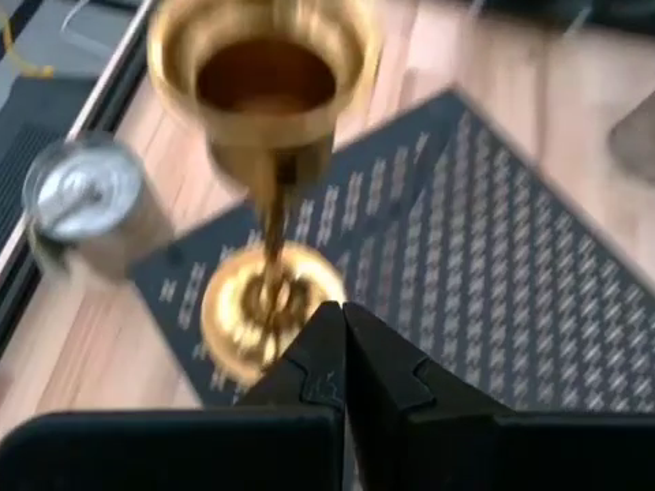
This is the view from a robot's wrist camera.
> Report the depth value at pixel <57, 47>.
1.528 meters.
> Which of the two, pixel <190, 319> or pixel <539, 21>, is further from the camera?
Pixel <539, 21>.
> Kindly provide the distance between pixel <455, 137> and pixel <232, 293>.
0.154 meters.
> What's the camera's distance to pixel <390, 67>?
0.460 meters.
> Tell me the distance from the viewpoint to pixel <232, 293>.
0.201 meters.
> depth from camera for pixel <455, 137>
0.256 meters.
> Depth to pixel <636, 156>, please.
0.423 meters.
